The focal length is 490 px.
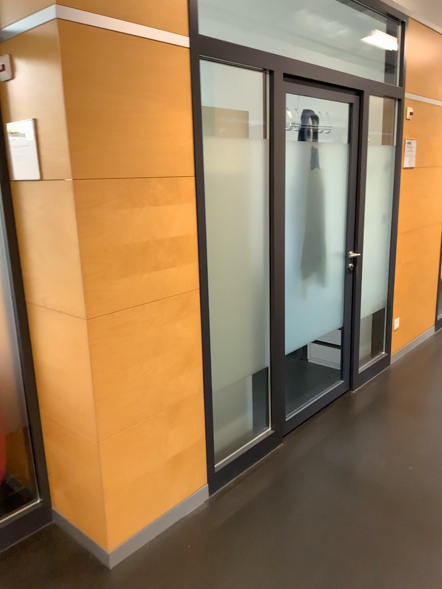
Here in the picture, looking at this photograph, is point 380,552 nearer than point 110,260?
No

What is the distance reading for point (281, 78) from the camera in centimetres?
259

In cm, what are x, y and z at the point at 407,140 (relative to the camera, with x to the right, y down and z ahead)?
(143, -113, 374)

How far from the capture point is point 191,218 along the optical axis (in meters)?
2.14

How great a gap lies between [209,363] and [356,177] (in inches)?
69.5

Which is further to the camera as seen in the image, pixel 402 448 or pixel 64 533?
pixel 402 448

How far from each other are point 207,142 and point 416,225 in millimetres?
2244

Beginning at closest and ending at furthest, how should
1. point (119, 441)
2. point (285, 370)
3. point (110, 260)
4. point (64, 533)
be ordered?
point (110, 260), point (119, 441), point (64, 533), point (285, 370)

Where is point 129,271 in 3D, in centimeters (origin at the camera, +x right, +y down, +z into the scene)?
(-36, -6, 191)

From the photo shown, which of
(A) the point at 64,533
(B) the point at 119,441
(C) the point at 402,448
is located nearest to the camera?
(B) the point at 119,441

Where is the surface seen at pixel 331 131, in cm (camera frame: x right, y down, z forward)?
(98, -139, 432)

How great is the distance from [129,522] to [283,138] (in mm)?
2138

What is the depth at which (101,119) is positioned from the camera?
1729 mm

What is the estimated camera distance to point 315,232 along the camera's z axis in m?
3.12

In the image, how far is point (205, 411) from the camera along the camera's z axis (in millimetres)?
2379

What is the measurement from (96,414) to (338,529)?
3.98 ft

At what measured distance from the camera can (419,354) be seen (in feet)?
14.0

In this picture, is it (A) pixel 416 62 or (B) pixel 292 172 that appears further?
(A) pixel 416 62

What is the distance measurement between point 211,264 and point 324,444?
1321 millimetres

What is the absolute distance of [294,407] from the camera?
3291 mm

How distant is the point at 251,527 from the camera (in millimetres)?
2240

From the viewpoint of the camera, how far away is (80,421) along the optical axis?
190 centimetres

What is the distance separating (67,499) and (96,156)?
1477 mm
